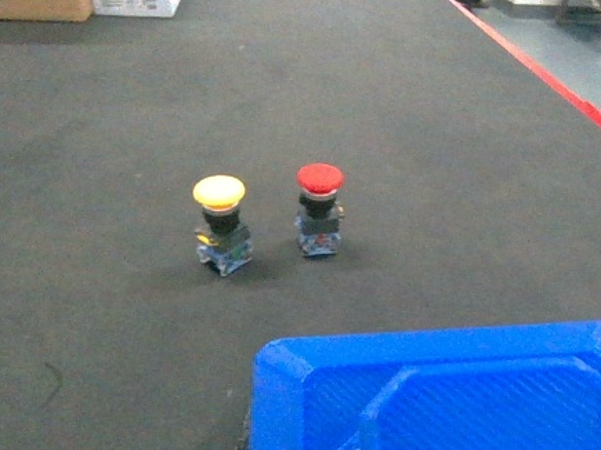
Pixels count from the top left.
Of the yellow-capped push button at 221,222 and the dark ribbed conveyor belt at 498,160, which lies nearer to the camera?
The yellow-capped push button is closest.
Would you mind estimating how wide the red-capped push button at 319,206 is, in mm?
Approximately 37 millimeters.
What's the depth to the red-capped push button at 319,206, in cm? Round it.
47 centimeters, roughly.
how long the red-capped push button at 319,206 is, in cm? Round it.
It's 8 centimeters long.
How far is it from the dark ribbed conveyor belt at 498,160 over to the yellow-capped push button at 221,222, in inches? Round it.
That's roughly 15 inches.
